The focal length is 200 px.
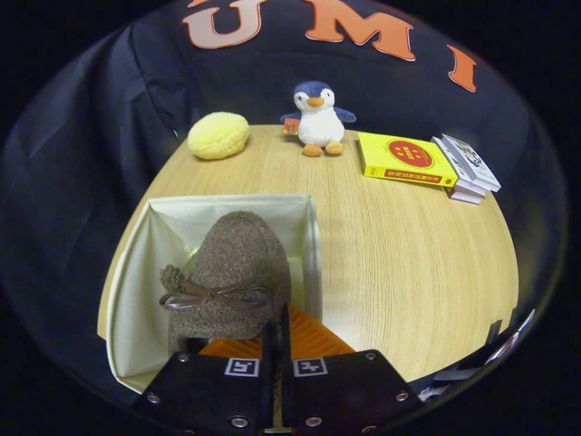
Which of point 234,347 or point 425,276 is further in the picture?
point 425,276

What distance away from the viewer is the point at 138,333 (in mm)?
138

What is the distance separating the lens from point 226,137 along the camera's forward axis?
1.403 feet

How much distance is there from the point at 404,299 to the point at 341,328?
0.429 feet

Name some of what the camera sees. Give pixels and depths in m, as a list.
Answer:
- brown fuzzy shoe (233, 272): 0.128 m
- open storage box (136, 290): 0.159 m
- plush penguin (319, 118): 0.433 m

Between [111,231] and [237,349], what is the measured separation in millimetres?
840

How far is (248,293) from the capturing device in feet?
0.384

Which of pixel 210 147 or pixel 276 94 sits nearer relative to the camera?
pixel 210 147

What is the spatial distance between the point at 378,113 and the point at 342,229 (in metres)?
0.545

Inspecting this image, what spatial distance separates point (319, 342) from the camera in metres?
0.087

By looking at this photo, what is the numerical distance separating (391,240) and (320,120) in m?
0.357

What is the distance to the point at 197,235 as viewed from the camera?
251 millimetres

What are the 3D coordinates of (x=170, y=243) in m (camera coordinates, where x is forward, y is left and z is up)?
(0.235, 0.164, -0.038)

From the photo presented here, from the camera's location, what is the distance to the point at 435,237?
35.6 centimetres

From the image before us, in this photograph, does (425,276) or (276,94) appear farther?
(276,94)

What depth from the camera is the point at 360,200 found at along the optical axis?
0.410 meters

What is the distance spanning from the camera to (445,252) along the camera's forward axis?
1.092 feet

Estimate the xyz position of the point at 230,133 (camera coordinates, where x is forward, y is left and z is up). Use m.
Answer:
(0.429, 0.141, 0.238)
